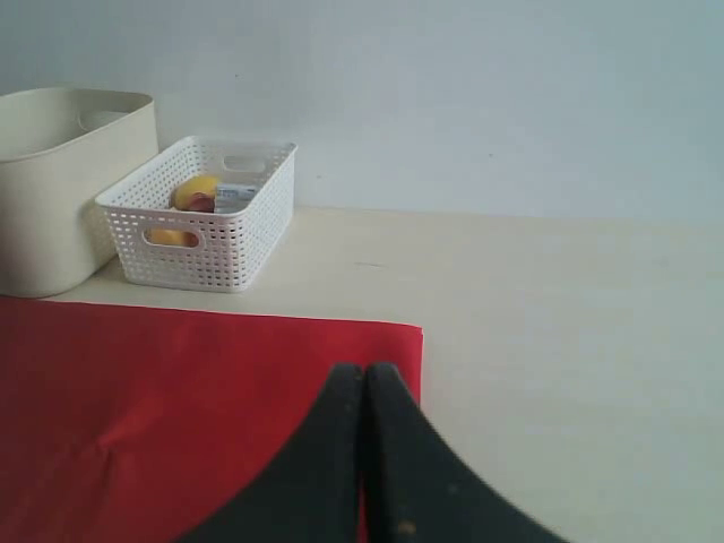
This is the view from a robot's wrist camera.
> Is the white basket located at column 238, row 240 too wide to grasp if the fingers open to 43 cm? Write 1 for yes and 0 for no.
0
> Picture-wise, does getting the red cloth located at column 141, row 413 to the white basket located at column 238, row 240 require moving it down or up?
Up
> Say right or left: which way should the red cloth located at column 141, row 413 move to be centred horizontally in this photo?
Right
